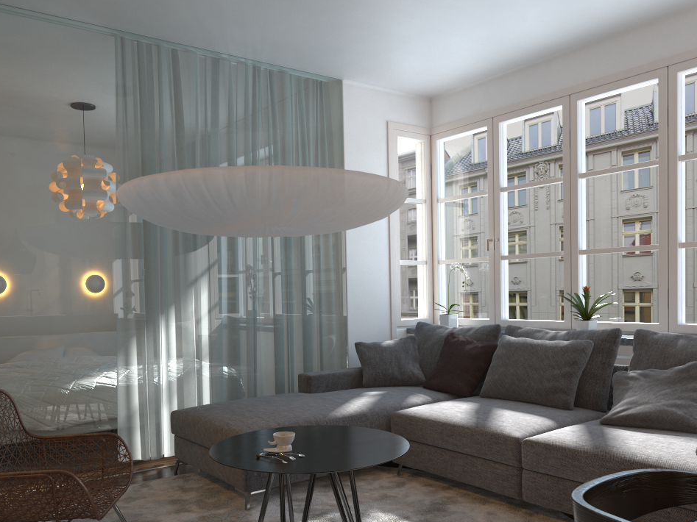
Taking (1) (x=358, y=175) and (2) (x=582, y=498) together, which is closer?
(2) (x=582, y=498)

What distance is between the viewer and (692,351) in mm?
3304

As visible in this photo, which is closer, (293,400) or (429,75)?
(293,400)

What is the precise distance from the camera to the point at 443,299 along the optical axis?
42.4m

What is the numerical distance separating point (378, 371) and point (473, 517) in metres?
1.65

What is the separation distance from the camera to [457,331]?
184 inches

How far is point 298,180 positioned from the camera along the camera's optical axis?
2734mm

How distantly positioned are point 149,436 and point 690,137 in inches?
2410

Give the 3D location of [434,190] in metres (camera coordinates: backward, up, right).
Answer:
(-5.73, 0.61, 0.75)

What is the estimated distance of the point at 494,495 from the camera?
3407 mm

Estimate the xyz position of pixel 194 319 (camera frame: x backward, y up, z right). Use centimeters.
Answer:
(-436, -40, -104)

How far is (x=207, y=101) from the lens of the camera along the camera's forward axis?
14.8ft

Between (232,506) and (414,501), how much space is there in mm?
957

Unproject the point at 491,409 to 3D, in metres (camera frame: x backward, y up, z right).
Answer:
(-3.65, -0.84, 0.81)

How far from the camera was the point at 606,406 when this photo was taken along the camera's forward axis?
11.9ft

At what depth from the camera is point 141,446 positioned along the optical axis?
409 cm

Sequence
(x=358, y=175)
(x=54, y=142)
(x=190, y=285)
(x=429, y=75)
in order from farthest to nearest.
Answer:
(x=429, y=75) > (x=190, y=285) > (x=54, y=142) > (x=358, y=175)

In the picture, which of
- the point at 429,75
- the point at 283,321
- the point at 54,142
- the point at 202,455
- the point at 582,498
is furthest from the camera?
the point at 429,75

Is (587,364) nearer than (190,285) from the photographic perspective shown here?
Yes

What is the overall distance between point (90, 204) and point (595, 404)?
3206 mm

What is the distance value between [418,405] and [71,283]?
224cm

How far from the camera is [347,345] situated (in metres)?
5.12

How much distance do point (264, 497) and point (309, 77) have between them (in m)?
3.37
